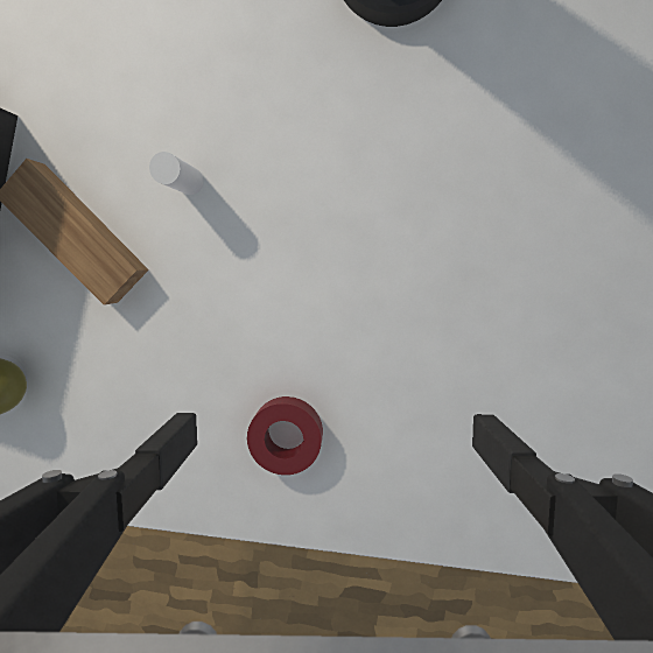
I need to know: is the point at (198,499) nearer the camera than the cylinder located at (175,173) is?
no
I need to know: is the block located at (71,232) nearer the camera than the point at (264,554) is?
yes
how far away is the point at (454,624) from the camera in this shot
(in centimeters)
approx. 137.1 cm
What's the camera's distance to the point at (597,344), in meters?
approx. 0.340 m
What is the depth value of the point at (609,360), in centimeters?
approx. 34.1 cm
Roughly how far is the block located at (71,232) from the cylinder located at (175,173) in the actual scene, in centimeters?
approx. 10.6 cm
